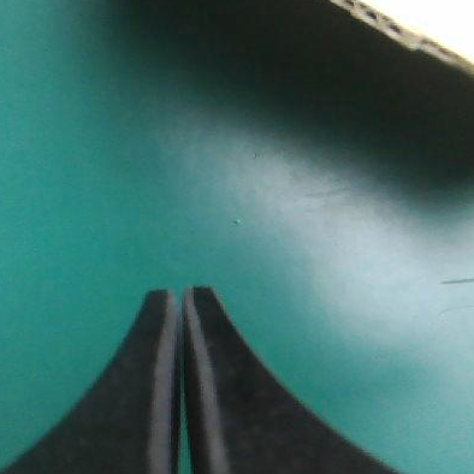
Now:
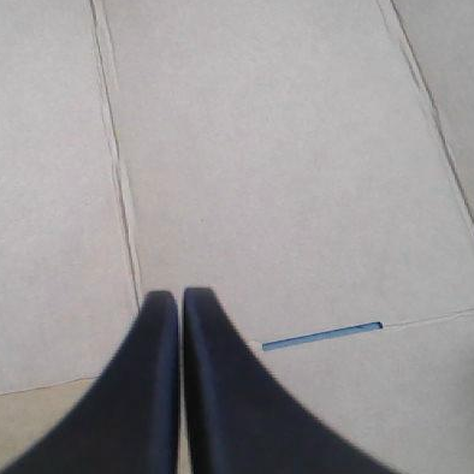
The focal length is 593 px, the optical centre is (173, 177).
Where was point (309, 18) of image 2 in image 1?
out of view
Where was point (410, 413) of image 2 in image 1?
out of view
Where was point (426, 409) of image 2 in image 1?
out of view
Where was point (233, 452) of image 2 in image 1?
on the gripper
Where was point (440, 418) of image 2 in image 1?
out of view
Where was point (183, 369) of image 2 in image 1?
on the gripper
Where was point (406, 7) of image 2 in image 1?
out of view
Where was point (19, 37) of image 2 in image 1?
out of view
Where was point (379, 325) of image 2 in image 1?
out of view
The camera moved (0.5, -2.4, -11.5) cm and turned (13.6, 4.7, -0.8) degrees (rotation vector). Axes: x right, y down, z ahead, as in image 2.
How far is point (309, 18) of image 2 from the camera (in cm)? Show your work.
In image 1: out of view, so can't triangulate
Estimated depth: about 34.0 cm
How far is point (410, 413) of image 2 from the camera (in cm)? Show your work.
In image 1: out of view, so can't triangulate
Estimated depth: about 26.9 cm
